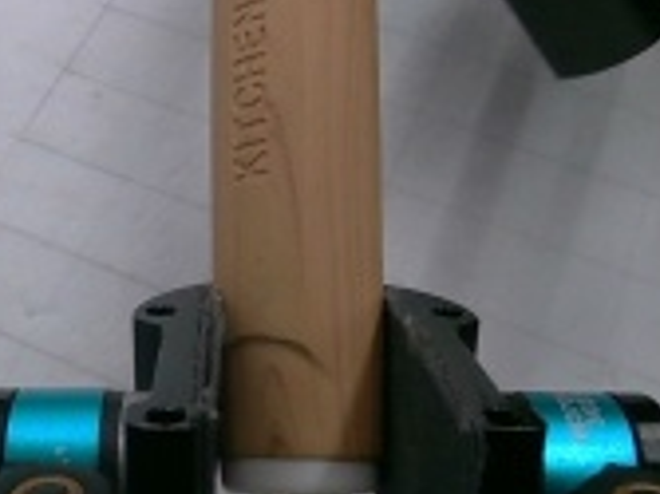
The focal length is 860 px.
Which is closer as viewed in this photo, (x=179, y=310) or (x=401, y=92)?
(x=179, y=310)

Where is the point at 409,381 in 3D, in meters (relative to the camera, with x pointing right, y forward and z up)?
(0.007, 0.084, -0.013)

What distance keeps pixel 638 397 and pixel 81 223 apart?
0.11m

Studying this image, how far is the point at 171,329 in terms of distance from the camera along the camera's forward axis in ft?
0.27

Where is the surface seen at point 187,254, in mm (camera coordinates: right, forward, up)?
(-27, 160, -2)

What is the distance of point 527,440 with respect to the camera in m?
0.07

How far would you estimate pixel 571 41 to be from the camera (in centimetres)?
16.5

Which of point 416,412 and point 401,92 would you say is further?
point 401,92

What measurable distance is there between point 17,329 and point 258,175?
0.08 metres

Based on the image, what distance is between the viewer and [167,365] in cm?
7.6

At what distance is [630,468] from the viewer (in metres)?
0.07

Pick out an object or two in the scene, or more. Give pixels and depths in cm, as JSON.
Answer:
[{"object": "wooden-handled utensil", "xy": [294, 144], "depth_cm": 9.4}]

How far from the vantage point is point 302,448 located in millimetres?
84

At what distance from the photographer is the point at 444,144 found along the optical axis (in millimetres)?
180

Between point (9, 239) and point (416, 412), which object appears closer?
point (416, 412)

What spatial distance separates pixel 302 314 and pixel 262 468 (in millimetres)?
16

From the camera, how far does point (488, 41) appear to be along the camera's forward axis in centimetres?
19.5

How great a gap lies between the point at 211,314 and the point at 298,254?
11 millimetres
